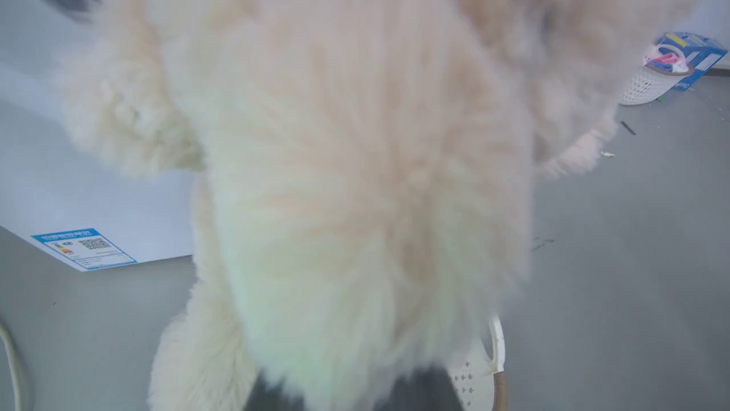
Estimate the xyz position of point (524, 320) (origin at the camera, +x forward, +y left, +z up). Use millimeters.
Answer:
(469, -280, -211)

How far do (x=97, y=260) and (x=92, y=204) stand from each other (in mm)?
141

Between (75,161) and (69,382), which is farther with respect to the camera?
(69,382)

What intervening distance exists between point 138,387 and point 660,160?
1.317 m

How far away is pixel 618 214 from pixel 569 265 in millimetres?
236

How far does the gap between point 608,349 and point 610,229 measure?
11.09 inches

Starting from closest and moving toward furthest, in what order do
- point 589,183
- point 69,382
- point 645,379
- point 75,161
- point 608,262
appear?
1. point 75,161
2. point 69,382
3. point 645,379
4. point 608,262
5. point 589,183

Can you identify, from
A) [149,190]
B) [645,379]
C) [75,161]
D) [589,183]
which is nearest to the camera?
[75,161]

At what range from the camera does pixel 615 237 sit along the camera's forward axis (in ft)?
1.970

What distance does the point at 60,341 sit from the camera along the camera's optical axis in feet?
1.188

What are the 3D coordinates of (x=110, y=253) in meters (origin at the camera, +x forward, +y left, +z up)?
(0.368, 0.338, -0.076)

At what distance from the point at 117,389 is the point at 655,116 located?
158.5cm

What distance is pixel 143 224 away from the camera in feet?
1.106

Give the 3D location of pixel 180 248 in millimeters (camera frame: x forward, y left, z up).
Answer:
(403, 262, -74)

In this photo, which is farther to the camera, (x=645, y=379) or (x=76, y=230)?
(x=645, y=379)

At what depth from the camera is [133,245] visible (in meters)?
0.367

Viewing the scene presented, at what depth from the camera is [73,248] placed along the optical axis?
339mm

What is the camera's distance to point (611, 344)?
46.0 centimetres

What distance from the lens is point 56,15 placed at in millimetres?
171

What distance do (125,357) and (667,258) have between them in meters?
1.030

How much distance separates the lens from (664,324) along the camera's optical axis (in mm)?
492

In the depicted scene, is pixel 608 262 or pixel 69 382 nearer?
pixel 69 382

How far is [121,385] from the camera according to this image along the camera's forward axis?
1.141ft
